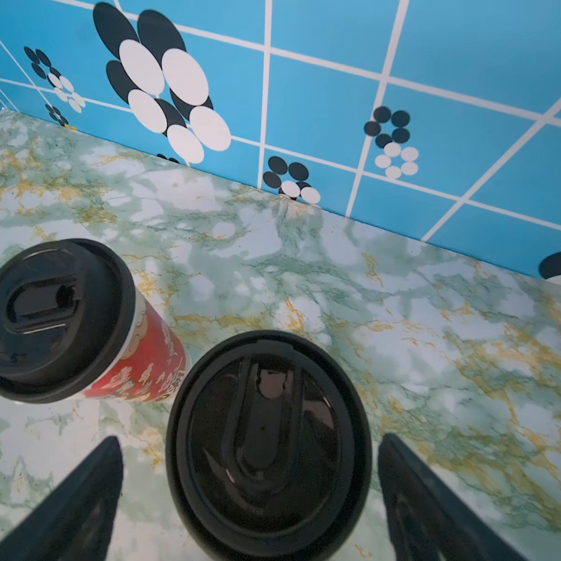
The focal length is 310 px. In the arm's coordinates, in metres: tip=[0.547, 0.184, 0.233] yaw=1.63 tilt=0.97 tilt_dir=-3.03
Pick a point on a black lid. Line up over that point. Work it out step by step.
Black lid: at (268, 433)
Going straight down, the gripper lands at: (249, 455)
Error right in the picture ≈ 0.007 m
Error up in the picture ≈ 0.008 m
Picture right, in the arm's axes = (cos(yaw), sin(yaw)) = (cos(1.63), sin(1.63)) = (-0.059, 0.998)
Picture up, in the arm's axes = (-sin(yaw), cos(yaw)) = (-0.998, -0.059)
Move = error right × picture right + error up × picture up = 0.007 × (-0.059, 0.998) + 0.008 × (-0.998, -0.059) = (-0.008, 0.007) m
New position = tip + move = (0.547, 0.184) + (-0.008, 0.007) = (0.539, 0.191) m
Length of the move = √((-0.008)² + 0.007²) = 0.011 m
Lined up before the move (within 0.02 m)? 0.011 < 0.02, so yes
